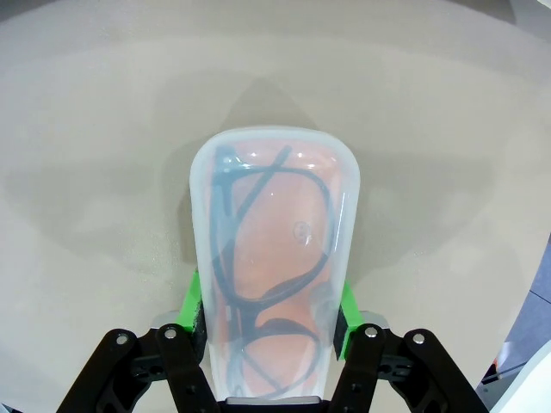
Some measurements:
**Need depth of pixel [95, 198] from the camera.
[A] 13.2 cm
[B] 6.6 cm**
[A]

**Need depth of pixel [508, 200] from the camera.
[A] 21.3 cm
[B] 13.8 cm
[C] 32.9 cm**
[B]

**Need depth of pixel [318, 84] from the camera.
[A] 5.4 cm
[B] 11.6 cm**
[B]

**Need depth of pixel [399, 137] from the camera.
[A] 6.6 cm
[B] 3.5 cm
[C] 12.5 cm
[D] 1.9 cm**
[C]

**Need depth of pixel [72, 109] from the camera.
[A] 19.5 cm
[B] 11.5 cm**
[B]

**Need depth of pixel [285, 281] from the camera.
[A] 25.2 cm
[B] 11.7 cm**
[B]

